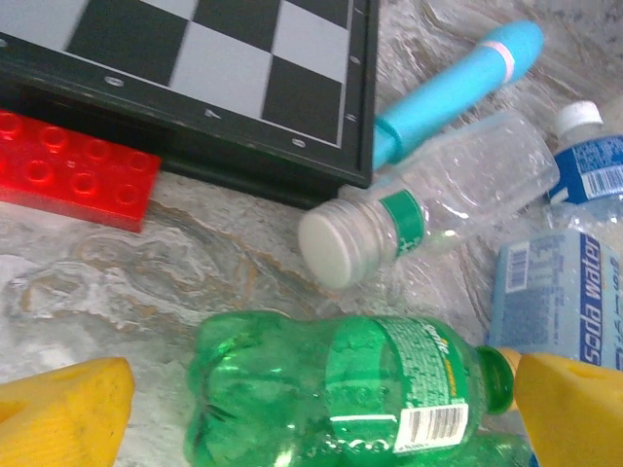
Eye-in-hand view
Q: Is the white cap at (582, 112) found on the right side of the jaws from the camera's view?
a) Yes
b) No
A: a) Yes
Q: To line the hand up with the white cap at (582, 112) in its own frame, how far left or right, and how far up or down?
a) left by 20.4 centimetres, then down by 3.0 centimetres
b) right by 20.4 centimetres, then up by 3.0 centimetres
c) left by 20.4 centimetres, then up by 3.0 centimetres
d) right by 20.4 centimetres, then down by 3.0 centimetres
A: b) right by 20.4 centimetres, then up by 3.0 centimetres
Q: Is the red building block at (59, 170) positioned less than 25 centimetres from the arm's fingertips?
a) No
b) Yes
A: b) Yes
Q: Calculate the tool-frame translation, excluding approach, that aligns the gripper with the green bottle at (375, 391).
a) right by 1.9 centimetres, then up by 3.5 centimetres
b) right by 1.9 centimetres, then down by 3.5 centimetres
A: b) right by 1.9 centimetres, then down by 3.5 centimetres
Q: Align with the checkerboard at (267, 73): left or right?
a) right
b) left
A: b) left
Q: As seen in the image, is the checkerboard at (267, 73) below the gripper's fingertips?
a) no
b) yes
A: a) no
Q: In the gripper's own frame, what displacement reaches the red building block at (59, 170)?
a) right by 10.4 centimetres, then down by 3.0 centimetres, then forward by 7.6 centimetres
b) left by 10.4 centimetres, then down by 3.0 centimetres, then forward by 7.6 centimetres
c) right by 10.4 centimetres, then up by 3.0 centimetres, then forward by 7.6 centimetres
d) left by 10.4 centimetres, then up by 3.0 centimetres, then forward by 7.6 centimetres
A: d) left by 10.4 centimetres, then up by 3.0 centimetres, then forward by 7.6 centimetres
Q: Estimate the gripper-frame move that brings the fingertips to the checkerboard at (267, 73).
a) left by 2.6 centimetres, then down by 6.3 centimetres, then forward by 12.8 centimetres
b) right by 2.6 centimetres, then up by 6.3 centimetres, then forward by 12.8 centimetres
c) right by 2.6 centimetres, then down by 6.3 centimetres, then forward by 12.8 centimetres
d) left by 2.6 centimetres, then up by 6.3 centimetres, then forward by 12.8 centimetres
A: d) left by 2.6 centimetres, then up by 6.3 centimetres, then forward by 12.8 centimetres
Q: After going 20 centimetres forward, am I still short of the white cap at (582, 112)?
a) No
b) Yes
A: b) Yes
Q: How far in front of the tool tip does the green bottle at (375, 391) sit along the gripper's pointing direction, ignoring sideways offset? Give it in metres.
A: 0.028 metres
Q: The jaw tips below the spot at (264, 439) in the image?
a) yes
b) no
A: b) no
